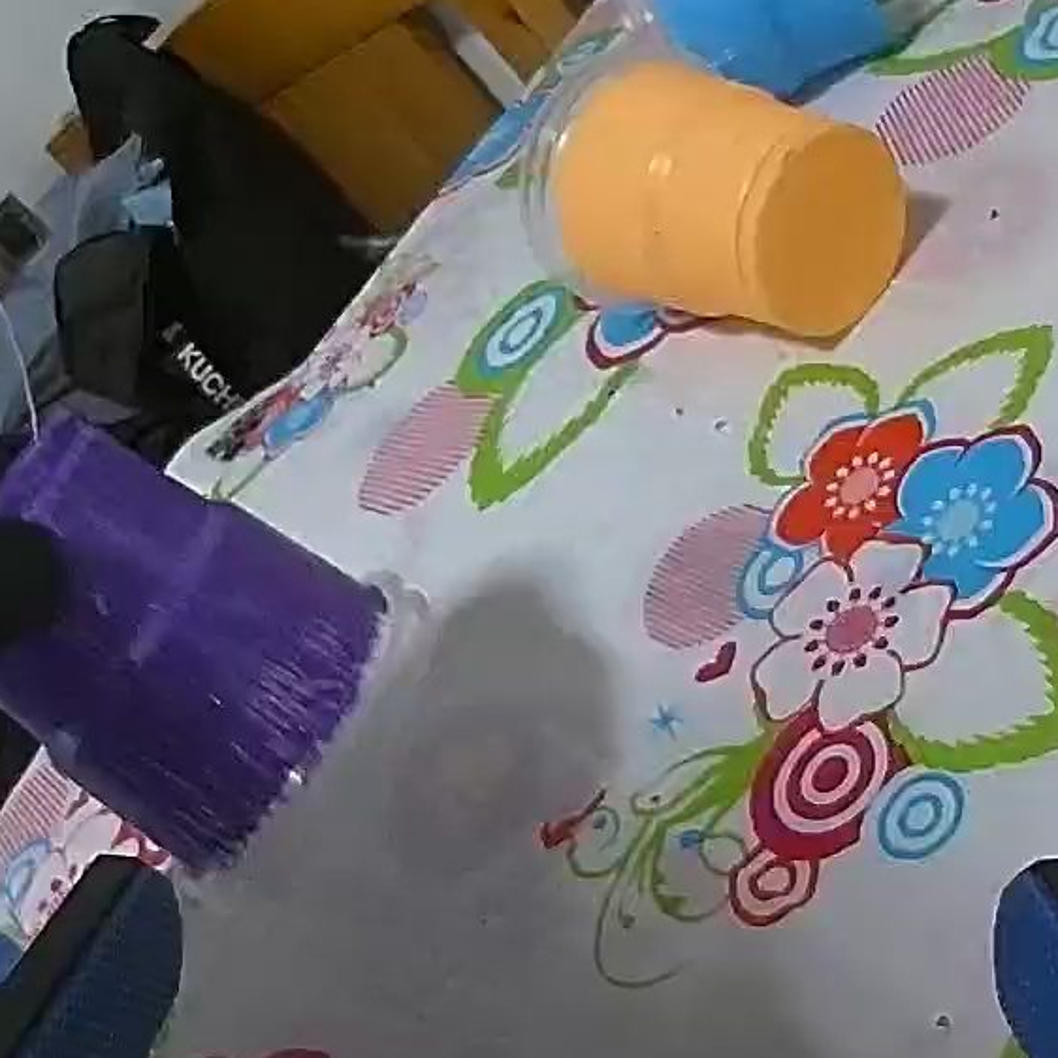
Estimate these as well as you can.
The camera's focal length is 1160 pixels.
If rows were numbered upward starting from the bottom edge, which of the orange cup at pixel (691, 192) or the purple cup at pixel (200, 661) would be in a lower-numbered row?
The purple cup

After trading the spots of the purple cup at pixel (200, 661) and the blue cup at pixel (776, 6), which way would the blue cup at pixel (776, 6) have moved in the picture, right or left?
Left

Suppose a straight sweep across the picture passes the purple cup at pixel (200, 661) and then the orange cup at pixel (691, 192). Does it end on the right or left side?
Right

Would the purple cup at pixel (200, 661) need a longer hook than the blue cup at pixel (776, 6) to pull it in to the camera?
No

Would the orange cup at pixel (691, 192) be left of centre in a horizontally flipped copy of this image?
Yes

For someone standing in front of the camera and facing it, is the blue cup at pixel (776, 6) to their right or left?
Left

